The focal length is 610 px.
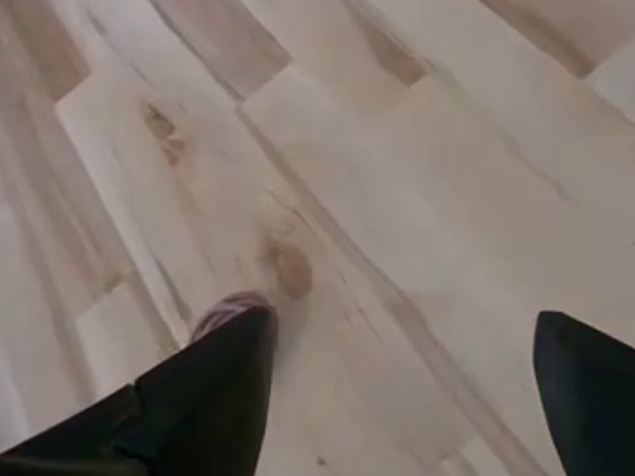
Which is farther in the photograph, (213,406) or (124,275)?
(124,275)

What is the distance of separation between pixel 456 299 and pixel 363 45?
149 mm

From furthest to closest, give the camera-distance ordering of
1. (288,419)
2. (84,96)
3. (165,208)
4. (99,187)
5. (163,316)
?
1. (84,96)
2. (99,187)
3. (165,208)
4. (163,316)
5. (288,419)

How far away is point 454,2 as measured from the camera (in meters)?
0.31

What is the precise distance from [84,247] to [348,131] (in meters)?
0.16

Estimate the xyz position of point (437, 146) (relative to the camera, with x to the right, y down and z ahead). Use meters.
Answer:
(0.057, -0.043, 0.282)

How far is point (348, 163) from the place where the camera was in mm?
297

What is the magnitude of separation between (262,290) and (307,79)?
11.8 cm

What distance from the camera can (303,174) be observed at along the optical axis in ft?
1.00

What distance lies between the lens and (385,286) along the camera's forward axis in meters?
0.27

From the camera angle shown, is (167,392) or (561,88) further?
(561,88)

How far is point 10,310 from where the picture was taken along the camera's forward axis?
345mm

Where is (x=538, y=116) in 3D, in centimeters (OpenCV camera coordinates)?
(10.0, -5.5, 26.8)

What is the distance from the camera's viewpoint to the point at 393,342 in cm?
25.5

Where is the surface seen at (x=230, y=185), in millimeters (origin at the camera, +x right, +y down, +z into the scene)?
(-45, -27, 319)

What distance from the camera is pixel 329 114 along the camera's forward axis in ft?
1.02

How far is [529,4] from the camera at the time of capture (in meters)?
0.29

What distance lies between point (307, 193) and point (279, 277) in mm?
44

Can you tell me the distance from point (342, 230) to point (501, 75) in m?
0.10

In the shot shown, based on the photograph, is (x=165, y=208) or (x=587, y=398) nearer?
(x=587, y=398)

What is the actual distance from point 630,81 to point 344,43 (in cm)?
14.5

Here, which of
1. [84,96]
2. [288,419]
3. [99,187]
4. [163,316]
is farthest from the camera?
[84,96]

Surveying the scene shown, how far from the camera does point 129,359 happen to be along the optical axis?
0.993ft
